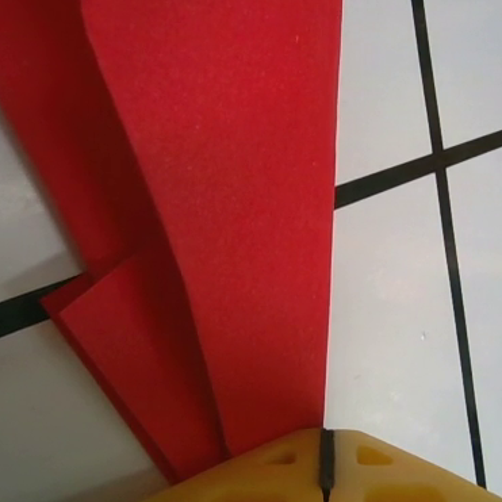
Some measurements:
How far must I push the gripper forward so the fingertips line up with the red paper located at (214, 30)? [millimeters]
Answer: 6 mm.
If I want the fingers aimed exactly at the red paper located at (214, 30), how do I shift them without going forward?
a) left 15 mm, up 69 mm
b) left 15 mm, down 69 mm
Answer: a)
